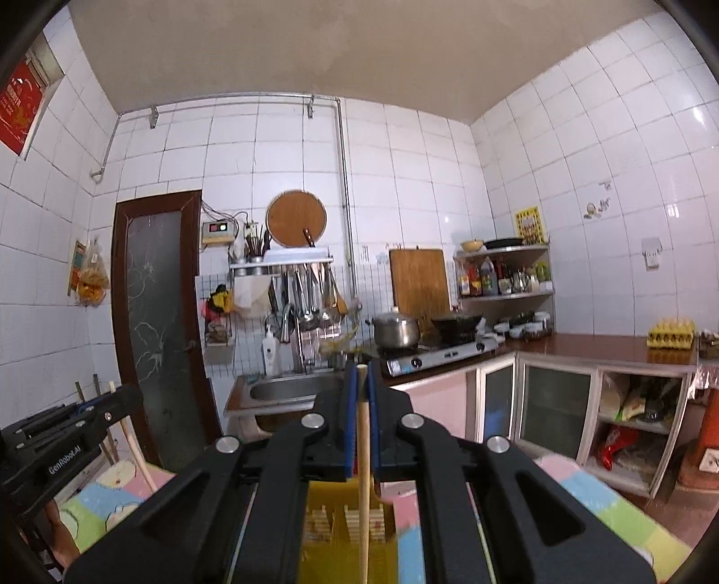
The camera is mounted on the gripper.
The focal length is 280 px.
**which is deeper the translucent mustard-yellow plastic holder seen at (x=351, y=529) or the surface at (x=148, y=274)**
The surface at (x=148, y=274).

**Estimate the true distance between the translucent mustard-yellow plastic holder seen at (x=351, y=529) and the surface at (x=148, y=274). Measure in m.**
1.7 m.

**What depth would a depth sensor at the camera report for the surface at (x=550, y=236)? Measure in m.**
1.6 m.

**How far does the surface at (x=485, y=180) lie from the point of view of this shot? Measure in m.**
2.2 m.

